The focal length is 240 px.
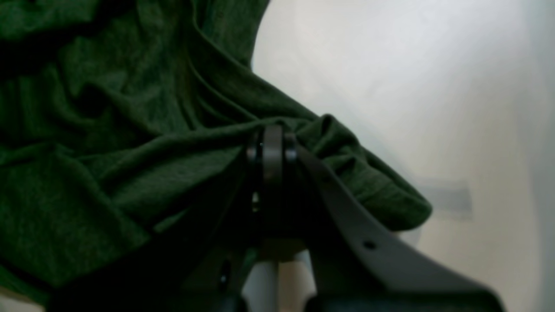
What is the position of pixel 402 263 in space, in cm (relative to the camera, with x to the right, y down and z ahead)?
(2.7, 2.3, 5.1)

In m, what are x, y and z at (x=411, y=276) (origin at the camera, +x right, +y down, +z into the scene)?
(0.027, 0.024, 0.047)

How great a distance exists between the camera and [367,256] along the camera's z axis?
0.053 metres

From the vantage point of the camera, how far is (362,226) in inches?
2.43

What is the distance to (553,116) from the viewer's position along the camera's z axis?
12.1cm

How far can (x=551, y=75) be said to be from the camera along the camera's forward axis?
4.90 inches

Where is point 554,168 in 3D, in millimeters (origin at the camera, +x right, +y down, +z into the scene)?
(139, 6, 117)

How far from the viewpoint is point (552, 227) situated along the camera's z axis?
0.114 metres

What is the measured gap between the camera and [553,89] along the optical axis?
12.3 centimetres

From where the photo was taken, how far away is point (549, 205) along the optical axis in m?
0.115

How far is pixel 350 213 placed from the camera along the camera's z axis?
0.066 metres

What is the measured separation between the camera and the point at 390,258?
0.052m
